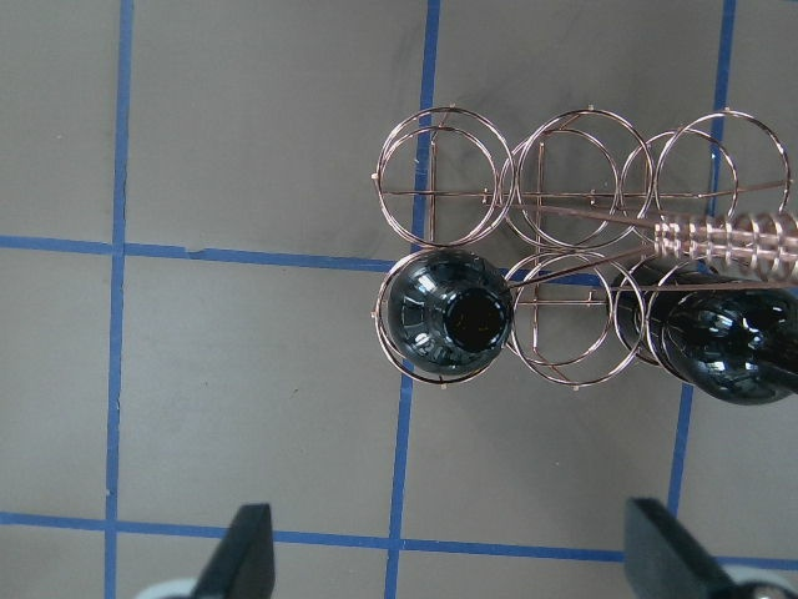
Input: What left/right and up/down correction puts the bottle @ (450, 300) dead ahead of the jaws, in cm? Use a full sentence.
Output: Lining the jaws up with the bottle @ (450, 300) requires a translation of 0.7 cm to the right and 5.2 cm up.
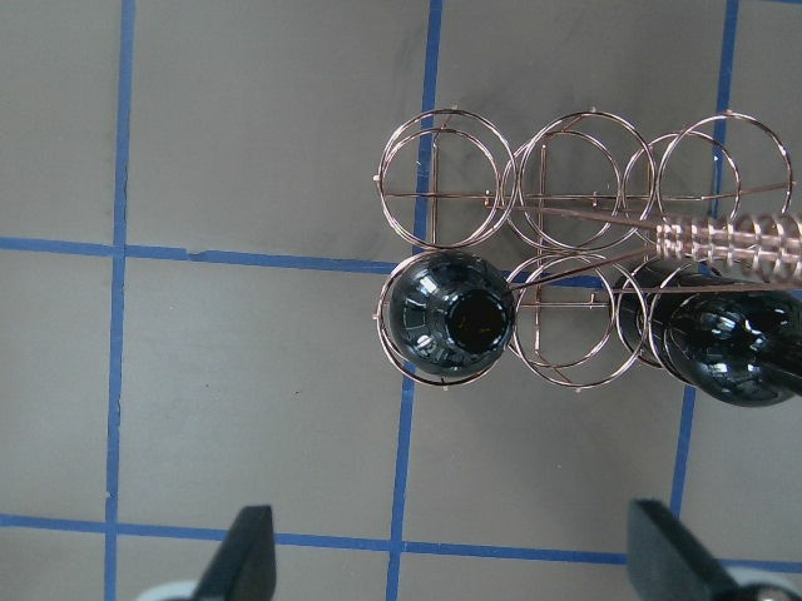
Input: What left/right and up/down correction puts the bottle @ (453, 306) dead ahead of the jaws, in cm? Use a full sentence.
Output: Lining the jaws up with the bottle @ (453, 306) requires a translation of 0.7 cm to the right and 5.0 cm up.
